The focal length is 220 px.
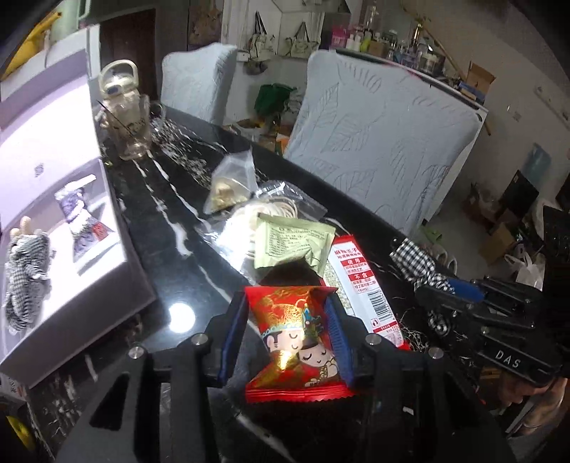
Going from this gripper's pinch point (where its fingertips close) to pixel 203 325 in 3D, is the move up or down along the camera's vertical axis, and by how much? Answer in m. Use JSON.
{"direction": "down", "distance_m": 0.034}

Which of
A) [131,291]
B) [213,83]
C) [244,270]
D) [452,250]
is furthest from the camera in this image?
[452,250]

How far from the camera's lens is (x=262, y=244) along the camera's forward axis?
0.197 m

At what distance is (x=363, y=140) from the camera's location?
0.454 meters

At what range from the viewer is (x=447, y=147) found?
0.340 metres

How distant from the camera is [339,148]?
490mm

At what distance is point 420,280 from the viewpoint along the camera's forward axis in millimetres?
154

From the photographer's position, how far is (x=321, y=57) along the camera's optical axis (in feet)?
1.344

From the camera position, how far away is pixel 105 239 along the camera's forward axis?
185 mm

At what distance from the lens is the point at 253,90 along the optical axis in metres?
1.776

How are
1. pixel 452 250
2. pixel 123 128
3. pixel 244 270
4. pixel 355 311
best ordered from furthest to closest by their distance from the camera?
pixel 452 250 > pixel 123 128 > pixel 244 270 > pixel 355 311

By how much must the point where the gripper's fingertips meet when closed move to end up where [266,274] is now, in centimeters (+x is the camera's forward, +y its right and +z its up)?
(6.9, -1.6, 0.4)

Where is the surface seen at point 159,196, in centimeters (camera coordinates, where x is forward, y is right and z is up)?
(25.5, -16.6, 5.9)

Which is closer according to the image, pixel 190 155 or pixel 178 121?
pixel 190 155

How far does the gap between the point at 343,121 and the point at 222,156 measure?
323 millimetres

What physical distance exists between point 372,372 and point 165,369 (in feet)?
0.249

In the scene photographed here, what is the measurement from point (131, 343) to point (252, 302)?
12.4cm

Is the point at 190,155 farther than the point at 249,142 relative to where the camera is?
No

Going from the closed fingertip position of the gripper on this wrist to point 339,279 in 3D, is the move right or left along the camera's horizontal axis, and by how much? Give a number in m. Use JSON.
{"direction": "right", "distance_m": 0.051}

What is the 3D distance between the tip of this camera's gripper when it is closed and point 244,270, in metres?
0.078

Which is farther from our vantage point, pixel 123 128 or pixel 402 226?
pixel 402 226

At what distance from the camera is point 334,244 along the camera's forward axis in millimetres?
223

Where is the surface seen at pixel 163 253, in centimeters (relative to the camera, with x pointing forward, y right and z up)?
(20.0, -12.3, -1.3)

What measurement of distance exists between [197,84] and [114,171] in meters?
0.396

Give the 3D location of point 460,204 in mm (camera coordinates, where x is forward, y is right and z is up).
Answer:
(1800, 1946, 398)

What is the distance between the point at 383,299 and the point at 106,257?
0.945ft

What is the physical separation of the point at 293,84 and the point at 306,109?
1.793 m
